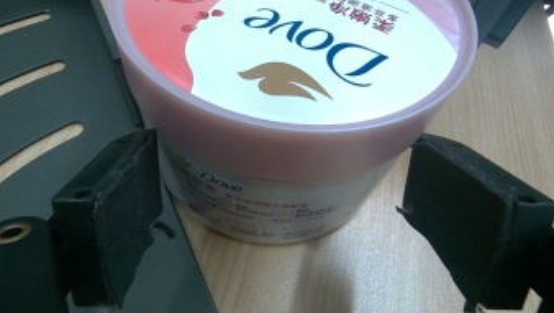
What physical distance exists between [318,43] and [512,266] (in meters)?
0.057

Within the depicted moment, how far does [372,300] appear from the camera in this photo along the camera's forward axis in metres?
0.127

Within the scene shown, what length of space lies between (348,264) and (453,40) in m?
0.084

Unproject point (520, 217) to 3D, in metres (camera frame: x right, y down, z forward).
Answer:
(0.042, 0.011, 0.066)

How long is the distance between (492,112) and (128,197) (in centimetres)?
17.8

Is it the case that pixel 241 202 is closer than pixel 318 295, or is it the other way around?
pixel 241 202

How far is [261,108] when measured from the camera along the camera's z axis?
0.067 metres

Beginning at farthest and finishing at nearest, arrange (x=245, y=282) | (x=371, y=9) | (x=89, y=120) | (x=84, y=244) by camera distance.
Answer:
(x=89, y=120)
(x=245, y=282)
(x=371, y=9)
(x=84, y=244)

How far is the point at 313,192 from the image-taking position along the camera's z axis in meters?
0.086

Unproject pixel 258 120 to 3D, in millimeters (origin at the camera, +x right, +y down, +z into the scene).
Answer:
(-4, -7, 66)

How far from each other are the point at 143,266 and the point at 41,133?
2.92 inches

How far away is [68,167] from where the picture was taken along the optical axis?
0.135 m

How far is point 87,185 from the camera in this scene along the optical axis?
0.065 m

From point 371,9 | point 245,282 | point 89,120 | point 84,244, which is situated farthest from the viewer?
point 89,120

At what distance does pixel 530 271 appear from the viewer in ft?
0.229

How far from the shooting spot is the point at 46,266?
0.177ft

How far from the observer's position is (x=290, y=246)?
0.133 m

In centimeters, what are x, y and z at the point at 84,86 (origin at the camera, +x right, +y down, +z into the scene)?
(-8.9, -3.3, 15.7)

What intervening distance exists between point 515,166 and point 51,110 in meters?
0.207

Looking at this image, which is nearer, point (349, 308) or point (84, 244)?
point (84, 244)

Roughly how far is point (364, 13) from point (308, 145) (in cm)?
3.7

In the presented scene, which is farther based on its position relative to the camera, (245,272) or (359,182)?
(245,272)

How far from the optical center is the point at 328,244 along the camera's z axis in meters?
0.135
